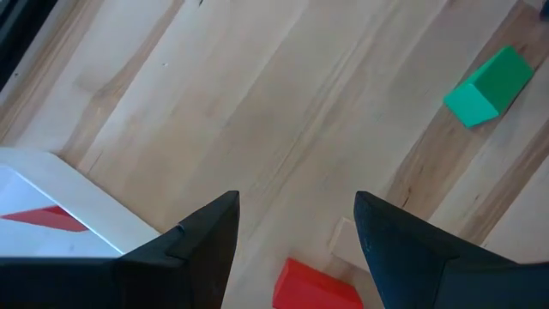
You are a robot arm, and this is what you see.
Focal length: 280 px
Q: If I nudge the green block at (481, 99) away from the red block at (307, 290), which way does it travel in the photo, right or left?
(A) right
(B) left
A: (A) right
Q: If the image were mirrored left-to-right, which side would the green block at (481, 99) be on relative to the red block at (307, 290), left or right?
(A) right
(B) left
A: (B) left
